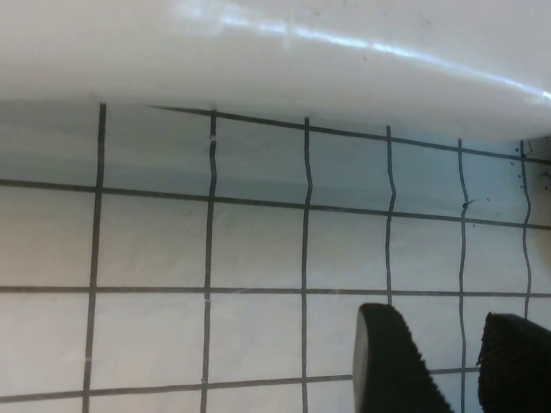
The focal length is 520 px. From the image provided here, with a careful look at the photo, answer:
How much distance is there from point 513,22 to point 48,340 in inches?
7.12

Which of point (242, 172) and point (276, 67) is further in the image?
point (242, 172)

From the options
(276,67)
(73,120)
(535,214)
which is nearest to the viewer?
(276,67)

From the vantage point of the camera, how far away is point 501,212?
0.973 feet

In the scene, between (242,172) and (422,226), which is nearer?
(242,172)

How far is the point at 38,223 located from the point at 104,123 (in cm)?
4.7

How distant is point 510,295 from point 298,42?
0.257 metres

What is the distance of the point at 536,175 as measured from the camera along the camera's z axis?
1.018ft

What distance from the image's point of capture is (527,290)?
300 mm

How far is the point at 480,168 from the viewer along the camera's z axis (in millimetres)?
292

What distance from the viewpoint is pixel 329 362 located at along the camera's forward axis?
243 millimetres

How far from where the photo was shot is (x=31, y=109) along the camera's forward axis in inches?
7.70

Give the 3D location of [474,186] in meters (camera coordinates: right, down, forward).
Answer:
(0.108, -0.011, 0.289)

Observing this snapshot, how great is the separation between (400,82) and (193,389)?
16.7cm

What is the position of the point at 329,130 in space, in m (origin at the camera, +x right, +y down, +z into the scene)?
(0.026, -0.037, 0.252)

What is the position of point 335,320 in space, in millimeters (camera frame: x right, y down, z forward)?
(28, 54, 246)

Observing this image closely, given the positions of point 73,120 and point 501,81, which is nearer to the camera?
point 501,81

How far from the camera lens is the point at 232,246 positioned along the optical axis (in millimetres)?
227

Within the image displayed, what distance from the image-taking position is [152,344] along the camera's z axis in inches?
8.22

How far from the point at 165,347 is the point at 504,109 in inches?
6.28

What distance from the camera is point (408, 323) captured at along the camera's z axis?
0.867ft

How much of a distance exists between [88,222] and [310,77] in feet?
0.462

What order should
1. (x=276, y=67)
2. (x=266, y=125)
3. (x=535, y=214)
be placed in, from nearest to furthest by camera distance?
(x=276, y=67), (x=266, y=125), (x=535, y=214)
